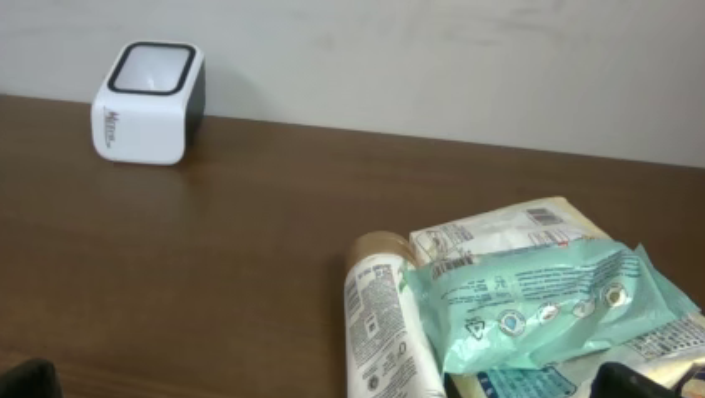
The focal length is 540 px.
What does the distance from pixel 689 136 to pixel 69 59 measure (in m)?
0.715

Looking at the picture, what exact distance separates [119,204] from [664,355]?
40.6cm

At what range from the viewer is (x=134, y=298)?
360 mm

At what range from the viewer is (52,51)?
624 mm

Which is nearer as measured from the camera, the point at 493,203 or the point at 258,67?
the point at 493,203

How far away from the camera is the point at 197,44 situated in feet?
1.987

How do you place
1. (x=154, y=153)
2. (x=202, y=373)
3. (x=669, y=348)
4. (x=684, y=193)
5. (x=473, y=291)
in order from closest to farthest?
(x=669, y=348)
(x=473, y=291)
(x=202, y=373)
(x=154, y=153)
(x=684, y=193)

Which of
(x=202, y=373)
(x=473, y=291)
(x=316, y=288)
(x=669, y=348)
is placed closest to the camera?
(x=669, y=348)

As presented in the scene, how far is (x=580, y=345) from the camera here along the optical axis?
10.00 inches

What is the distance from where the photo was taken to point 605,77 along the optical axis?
1.918 ft

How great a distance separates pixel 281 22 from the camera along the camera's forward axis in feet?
1.922

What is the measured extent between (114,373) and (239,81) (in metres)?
0.398

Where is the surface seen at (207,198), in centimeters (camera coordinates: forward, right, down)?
(47.9, -13.0, -0.1)

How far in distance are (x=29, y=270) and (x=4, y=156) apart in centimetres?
20.5

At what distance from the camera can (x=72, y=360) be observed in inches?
12.14

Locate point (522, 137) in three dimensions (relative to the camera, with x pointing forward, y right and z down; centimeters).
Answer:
(62.8, 19.2, -7.0)

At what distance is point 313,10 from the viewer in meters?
0.576

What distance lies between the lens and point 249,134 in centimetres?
60.5

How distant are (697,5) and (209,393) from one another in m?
0.566

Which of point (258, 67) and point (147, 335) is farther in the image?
point (258, 67)

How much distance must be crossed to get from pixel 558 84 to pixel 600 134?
3.11 inches

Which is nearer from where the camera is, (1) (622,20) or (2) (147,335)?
(2) (147,335)

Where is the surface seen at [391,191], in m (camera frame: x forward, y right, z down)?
(0.519, 0.036, -0.007)
